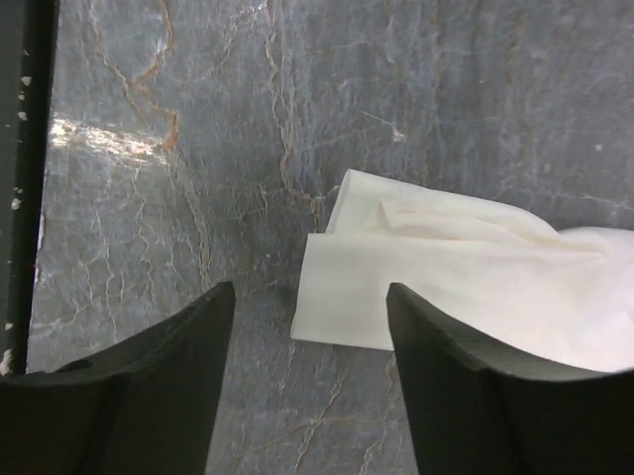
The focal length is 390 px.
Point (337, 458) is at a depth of 21.8 cm.
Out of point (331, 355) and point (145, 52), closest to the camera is point (145, 52).
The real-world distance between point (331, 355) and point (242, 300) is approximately 5.4 cm.
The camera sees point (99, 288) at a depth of 15.8 cm.
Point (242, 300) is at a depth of 17.1 cm.
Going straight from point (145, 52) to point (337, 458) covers 21.9 cm.
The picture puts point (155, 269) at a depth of 15.9 cm.
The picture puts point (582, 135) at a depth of 17.0 cm.
